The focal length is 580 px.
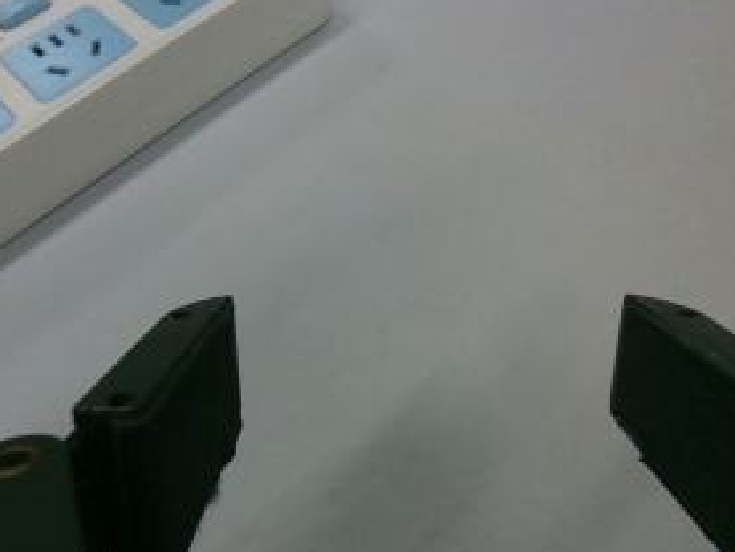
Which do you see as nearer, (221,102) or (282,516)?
(282,516)

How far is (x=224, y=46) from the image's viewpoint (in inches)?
7.63

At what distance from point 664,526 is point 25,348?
17.0 cm

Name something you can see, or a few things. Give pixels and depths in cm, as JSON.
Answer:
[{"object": "power strip", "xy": [46, 94], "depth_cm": 17.3}]

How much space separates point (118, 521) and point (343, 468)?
0.246 ft

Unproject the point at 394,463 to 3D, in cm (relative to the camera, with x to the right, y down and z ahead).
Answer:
(0.6, 4.5, 13.6)

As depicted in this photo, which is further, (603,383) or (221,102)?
(221,102)

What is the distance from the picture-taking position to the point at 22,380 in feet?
0.52

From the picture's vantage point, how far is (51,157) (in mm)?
175

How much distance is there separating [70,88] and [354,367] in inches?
4.64

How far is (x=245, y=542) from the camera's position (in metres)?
0.13

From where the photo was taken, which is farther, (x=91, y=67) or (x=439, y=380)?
(x=91, y=67)

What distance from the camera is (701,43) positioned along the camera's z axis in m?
0.20

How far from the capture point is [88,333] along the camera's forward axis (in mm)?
164

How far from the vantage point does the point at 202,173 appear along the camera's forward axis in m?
0.19

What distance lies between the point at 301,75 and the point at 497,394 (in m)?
0.14

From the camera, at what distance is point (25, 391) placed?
0.16 meters

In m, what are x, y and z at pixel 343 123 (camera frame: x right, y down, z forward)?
(-0.008, -0.051, 0.196)
